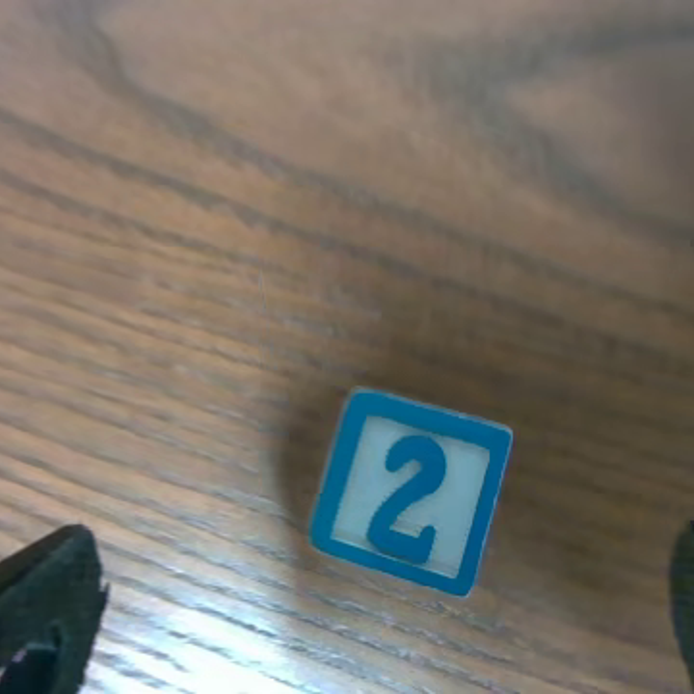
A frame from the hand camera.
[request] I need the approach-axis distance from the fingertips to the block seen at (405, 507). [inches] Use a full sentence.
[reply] In the pointing direction, the distance still to close between the jaws and the block seen at (405, 507) is 0.5 inches.
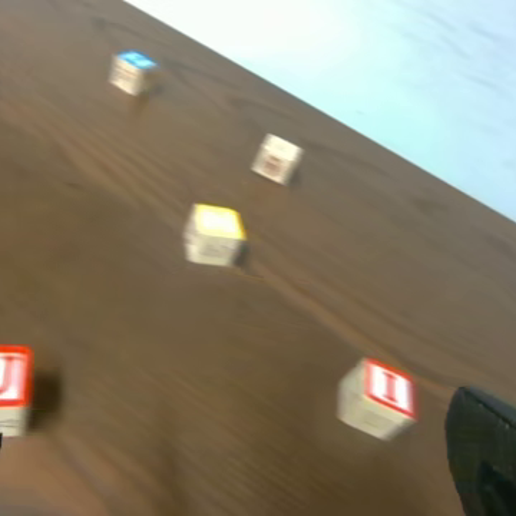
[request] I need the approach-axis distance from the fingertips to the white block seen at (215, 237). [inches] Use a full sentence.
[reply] In the pointing direction, the distance still to close between the jaws and the white block seen at (215, 237) is 8.7 inches.
